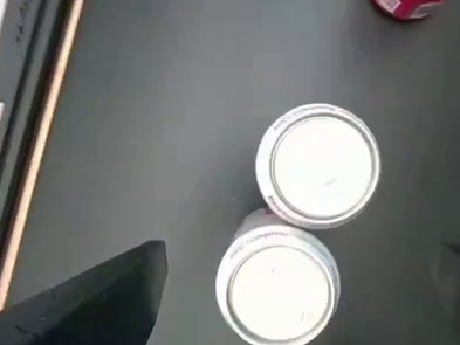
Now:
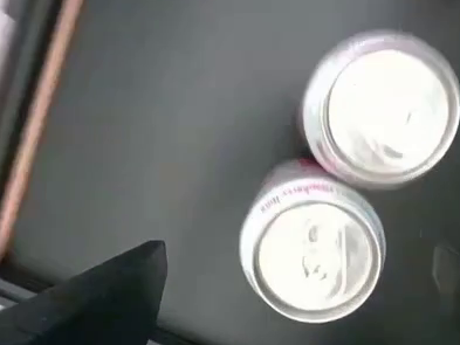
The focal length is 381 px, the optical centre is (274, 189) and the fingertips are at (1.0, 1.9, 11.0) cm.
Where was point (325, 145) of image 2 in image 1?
[276, 197]
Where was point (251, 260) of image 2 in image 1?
[225, 303]
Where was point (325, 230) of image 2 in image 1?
[285, 270]
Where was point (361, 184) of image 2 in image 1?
[309, 226]
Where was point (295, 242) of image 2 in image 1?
[261, 282]
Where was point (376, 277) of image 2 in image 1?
[332, 303]
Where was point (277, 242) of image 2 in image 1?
[246, 285]
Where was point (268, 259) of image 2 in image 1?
[239, 301]
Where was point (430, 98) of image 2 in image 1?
[353, 159]
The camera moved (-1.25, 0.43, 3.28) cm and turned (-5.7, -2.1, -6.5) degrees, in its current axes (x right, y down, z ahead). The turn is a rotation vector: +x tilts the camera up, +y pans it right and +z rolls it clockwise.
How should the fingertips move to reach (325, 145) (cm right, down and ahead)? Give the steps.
In image 1: (276, 197)
Lens distortion: small
Corrected for the turn = (276, 197) rotated by (5.7, 2.1, 6.5) degrees = (291, 160)
Disparity in x = 291 - 325 = -34 px
Pixels from centre = 291 - 274 = 17 px
Depth = (focal length · move right - pixels from centre · move ahead) / disparity = (381 · (-1.25) - 17 · 3.28) / (-34) = (-476.25 - 55.76) / (-34) = -532.01 / (-34) = 15.6 cm
Right of the camera = (x - centre x) · depth / focal length = (325 - 274) · 15.6 / 381 = 2.1 cm
Down from the camera = (y - centre y) · depth / focal length = (145 - 189) · 15.6 / 381 = -1.8 cm
Offset = (right, down, depth) - fingertips = (2.1, -1.8, 15.6) - (1.0, 1.9, 11.0) = (1.1, -3.7, 4.6) cm
If I closed now, would that point be between the fingertips? no
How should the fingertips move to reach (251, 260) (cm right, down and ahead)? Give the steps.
In image 1: (225, 303)
Lens distortion: small
Corrected for the turn = (225, 303) rotated by (5.7, 2.1, 6.5) degrees = (230, 257)
Disparity in x = 230 - 251 = -21 px
Pixels from centre = 230 - 274 = -44 px
Depth = (focal length · move right - pixels from centre · move ahead) / disparity = (381 · (-1.25) - (-44) · 3.28) / (-21) = (-476.25 - (-144.32)) / (-21) = -331.93 / (-21) = 15.8 cm
Right of the camera = (x - centre x) · depth / focal length = (251 - 274) · 15.8 / 381 = -1.0 cm
Down from the camera = (y - centre y) · depth / focal length = (260 - 189) · 15.8 / 381 = 2.9 cm
Offset = (right, down, depth) - fingertips = (-1.0, 2.9, 15.8) - (1.0, 1.9, 11.0) = (-2.0, 1.0, 4.8) cm
If I closed now, would that point be between the fingertips? no
